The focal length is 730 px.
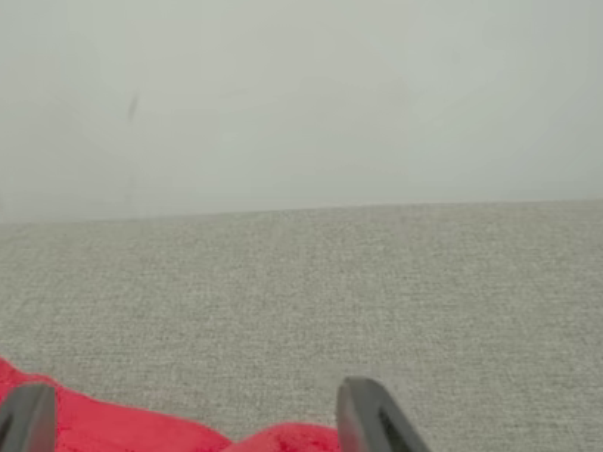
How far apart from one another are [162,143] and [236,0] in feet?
0.354

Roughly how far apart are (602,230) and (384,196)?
0.744 feet

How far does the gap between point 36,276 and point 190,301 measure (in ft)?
0.265

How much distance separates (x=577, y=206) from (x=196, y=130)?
0.887ft

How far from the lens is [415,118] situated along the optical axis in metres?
0.528

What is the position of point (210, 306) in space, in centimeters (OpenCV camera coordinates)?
(-3.6, 3.2, 28.5)

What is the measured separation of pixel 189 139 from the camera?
53.6cm

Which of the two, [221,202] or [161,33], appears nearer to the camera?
[161,33]

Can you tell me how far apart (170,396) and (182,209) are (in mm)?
334

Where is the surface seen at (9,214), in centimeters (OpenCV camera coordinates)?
(-22.9, -1.1, 56.1)

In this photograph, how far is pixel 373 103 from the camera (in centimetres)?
52.3

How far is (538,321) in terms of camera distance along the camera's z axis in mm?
268

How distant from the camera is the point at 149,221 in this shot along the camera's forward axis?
382mm

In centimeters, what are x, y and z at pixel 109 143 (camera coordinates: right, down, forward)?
(-14.0, -6.0, 53.7)

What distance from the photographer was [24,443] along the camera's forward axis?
0.296ft

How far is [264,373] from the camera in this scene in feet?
0.799

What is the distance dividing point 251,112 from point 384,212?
18.3 cm

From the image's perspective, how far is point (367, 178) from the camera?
546 mm

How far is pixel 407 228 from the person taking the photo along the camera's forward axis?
1.160ft
